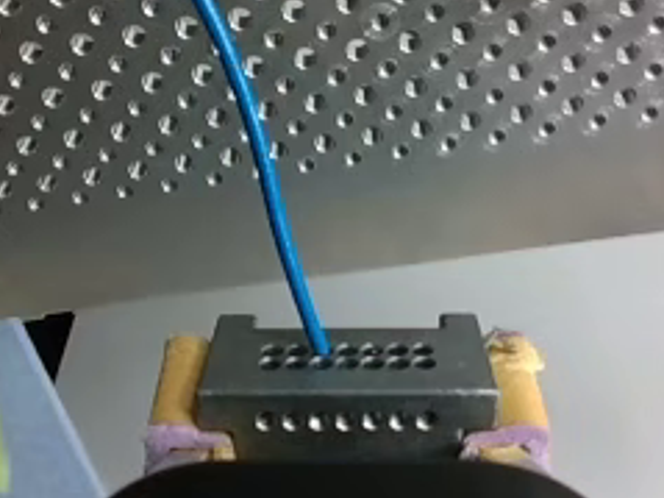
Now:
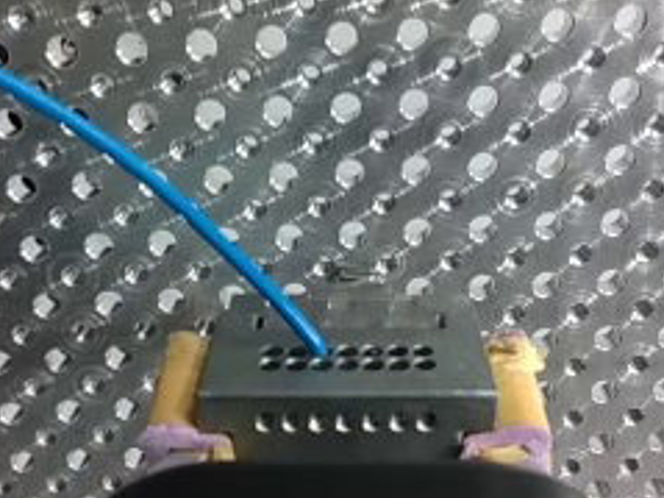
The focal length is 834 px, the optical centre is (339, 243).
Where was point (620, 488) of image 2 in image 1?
out of view
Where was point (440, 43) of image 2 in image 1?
out of view
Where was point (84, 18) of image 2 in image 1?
out of view
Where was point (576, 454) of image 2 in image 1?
out of view
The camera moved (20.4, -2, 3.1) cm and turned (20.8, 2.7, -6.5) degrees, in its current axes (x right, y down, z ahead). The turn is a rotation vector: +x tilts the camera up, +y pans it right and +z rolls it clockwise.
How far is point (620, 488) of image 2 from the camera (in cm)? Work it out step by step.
In image 1: out of view, so can't triangulate
Depth ≈ 30.6 cm
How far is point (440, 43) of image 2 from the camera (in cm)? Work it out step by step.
In image 1: out of view, so can't triangulate
Depth ≈ 24.9 cm
